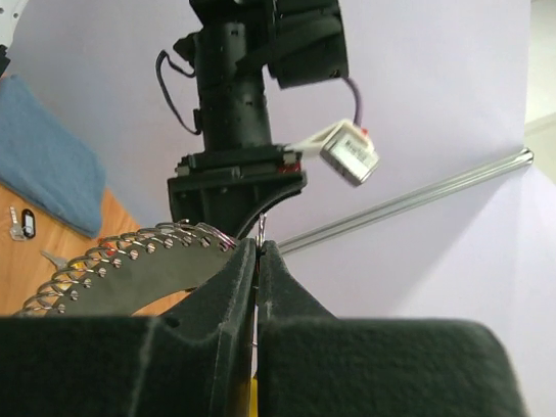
depth at the point at [49, 34] - 68.1 cm
far object the point at [217, 320] vs the point at [391, 257] - the point at [391, 257]
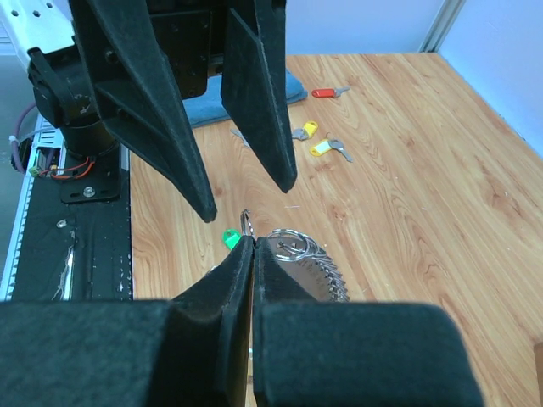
depth at the point at [488, 69] - 70.9 cm
far object the point at [287, 41] vs the point at [512, 334] - the point at [287, 41]
